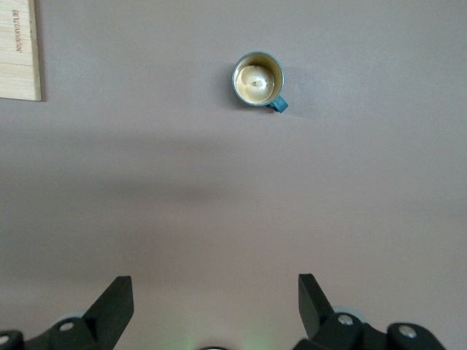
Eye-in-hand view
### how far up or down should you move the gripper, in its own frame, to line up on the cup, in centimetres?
20.7 cm up

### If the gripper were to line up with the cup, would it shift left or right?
Right

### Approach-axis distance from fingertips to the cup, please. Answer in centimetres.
About 39.2 cm

